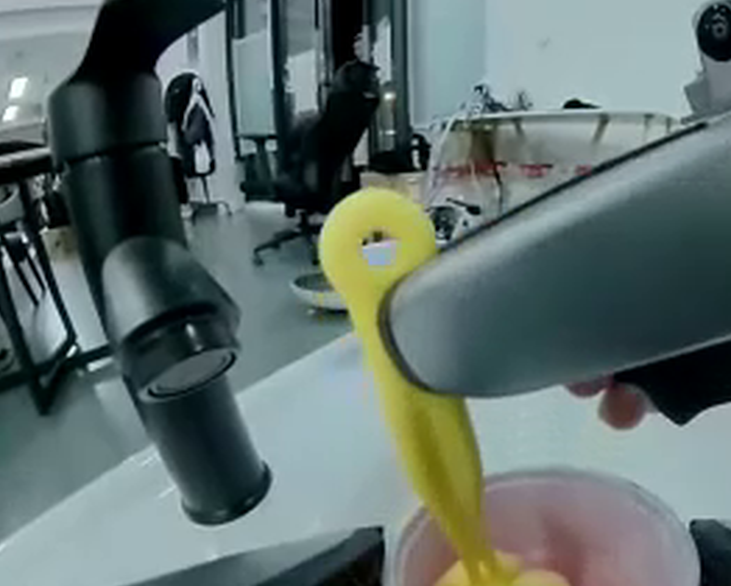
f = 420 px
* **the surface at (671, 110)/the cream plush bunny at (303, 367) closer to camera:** Cream plush bunny not found.
* **pixel of the yellow brush:** (450, 492)
* **depth at the surface at (534, 90):** 2.25 metres.
